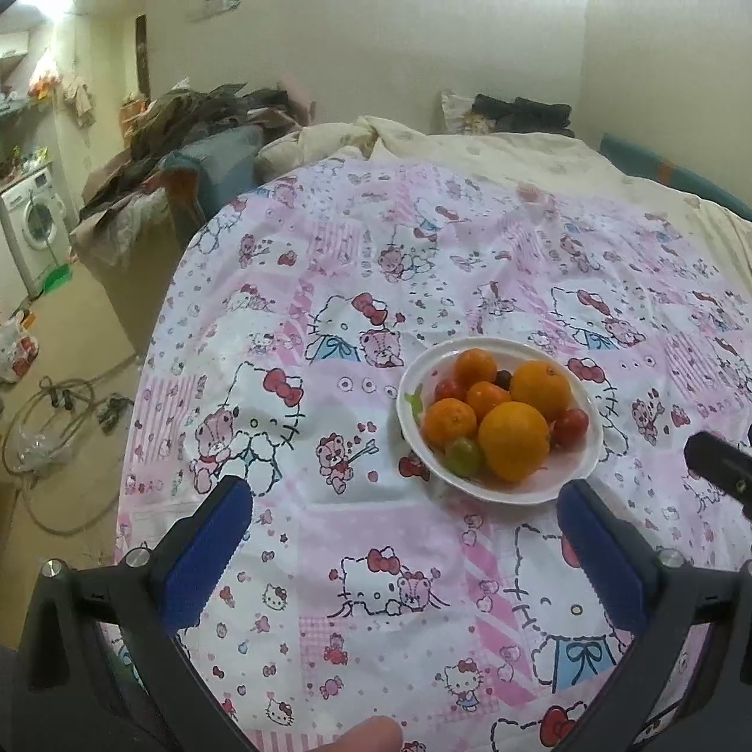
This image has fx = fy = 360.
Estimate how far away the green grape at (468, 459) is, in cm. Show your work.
Real size ≈ 3.3 cm
Opposite edges: (444, 447), (482, 466)
Size in pixels = √((482 − 444)² + (466 − 447)²) = 42 px
Distance = focal length × real size ÷ size in pixels = 360 × 3.3 ÷ 42 = 28.3 cm
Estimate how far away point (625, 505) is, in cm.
25.5
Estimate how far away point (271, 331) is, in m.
0.377
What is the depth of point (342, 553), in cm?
23.4
